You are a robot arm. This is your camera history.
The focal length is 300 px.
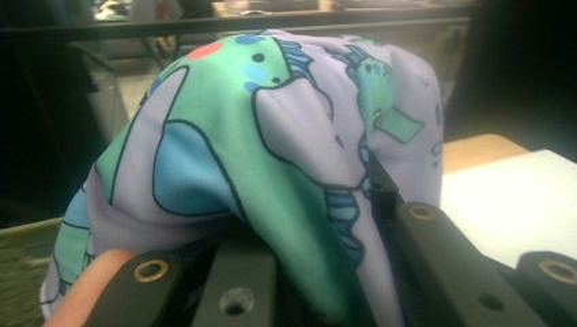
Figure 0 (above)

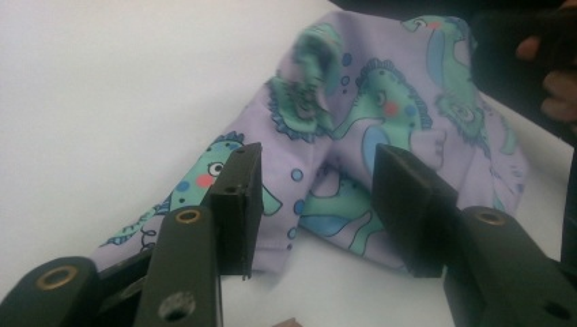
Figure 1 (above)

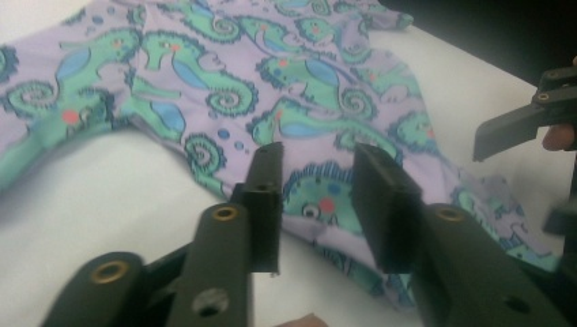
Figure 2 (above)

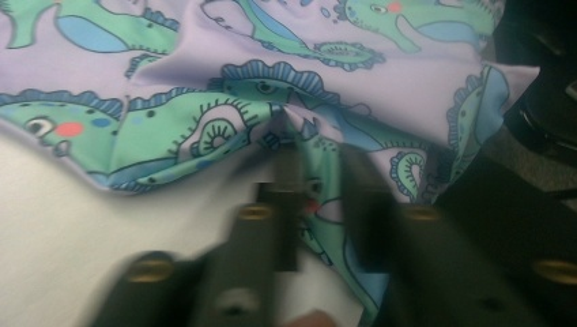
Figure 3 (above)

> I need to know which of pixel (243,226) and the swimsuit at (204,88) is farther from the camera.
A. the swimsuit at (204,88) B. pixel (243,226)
A. the swimsuit at (204,88)
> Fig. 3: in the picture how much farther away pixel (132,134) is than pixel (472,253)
3.4 cm
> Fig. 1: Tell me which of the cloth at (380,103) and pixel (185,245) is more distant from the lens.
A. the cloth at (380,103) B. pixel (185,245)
A. the cloth at (380,103)
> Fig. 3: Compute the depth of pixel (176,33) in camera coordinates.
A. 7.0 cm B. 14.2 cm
B. 14.2 cm
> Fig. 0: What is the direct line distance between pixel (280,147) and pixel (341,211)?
2.0 cm
